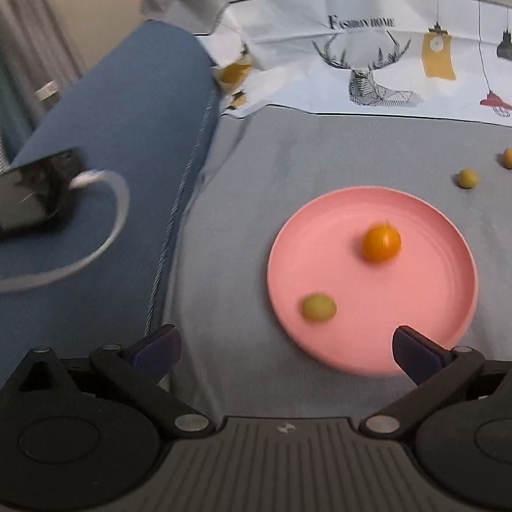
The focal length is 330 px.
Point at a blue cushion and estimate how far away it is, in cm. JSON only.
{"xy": [141, 117], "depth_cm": 29.7}
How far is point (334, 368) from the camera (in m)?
0.261
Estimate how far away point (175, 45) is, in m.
0.398
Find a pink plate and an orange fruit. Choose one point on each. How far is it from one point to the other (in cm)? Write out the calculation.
Pink plate: pixel (425, 287), depth ~ 28.9 cm
Orange fruit: pixel (381, 244), depth ~ 29.1 cm
Gap in the image plane ~ 6.1 cm
Depth gap = 29.1 - 28.9 = 0.2 cm
Straight-line distance = sqrt(gap in the image plane**2 + depth gap**2) = sqrt(6.1**2 + 0.2**2) = 6.1 cm
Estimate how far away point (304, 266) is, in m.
0.312
